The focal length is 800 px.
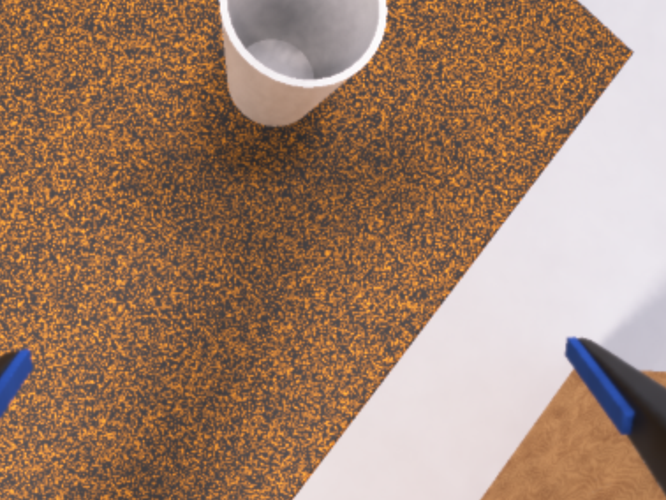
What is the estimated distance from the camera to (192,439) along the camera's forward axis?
16.69 inches

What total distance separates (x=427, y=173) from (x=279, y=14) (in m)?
0.121

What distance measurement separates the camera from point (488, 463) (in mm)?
1088

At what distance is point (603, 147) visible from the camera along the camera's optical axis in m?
1.176

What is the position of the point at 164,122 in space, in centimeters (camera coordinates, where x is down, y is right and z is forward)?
(-6.9, -9.2, 44.0)

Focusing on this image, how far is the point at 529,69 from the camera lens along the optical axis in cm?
48.8

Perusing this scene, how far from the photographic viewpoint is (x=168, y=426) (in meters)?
0.422

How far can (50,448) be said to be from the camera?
40.9 cm

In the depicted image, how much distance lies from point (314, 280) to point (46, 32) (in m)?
0.195

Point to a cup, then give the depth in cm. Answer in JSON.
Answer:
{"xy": [296, 18], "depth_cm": 42.8}

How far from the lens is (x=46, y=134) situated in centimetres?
42.7

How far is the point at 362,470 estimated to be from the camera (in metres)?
1.052

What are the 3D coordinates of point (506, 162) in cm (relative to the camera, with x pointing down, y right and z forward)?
(-5.1, 10.3, 47.8)
